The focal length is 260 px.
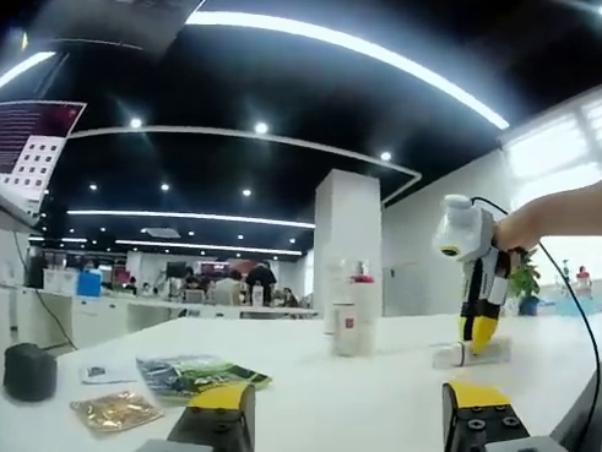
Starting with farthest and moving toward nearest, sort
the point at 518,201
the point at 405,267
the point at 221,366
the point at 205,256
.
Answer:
the point at 205,256
the point at 405,267
the point at 518,201
the point at 221,366

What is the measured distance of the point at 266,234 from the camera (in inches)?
214.59

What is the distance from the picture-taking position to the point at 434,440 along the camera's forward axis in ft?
0.303

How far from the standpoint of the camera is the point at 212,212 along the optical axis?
486.3 cm

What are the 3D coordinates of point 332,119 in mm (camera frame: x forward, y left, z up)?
(2675, -309, 1181)

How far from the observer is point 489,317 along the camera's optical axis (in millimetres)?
232

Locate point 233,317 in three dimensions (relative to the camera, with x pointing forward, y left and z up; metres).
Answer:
(2.261, 0.652, -0.828)

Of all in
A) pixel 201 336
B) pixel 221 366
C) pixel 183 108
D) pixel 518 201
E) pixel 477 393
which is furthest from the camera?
pixel 183 108

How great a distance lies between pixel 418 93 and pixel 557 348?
8.327ft

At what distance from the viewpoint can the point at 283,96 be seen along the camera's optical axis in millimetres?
2390

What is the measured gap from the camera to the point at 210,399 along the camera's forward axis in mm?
83

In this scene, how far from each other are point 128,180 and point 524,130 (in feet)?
18.377

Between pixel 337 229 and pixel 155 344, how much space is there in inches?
111.93

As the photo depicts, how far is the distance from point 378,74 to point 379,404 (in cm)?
248.0

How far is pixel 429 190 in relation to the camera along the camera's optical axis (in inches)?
135.68

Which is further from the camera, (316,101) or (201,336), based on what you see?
(316,101)

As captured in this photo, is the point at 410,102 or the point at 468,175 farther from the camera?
the point at 468,175

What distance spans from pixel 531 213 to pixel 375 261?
9.594 feet

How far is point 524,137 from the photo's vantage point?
6.297 feet

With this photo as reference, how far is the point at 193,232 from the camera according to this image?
5.491 meters

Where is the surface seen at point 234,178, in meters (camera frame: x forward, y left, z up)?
(3.839, 1.017, 0.740)

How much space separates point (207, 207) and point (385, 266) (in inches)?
132.53

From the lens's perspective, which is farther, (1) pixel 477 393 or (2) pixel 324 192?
(2) pixel 324 192
